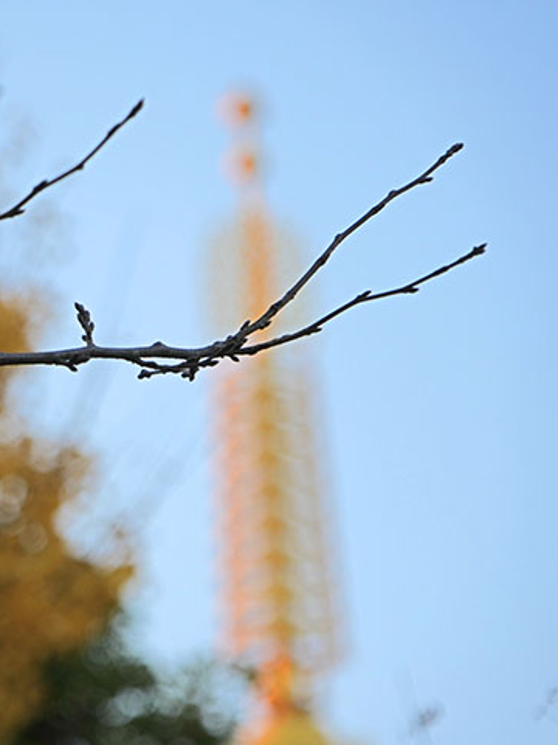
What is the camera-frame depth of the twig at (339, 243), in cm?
370.0
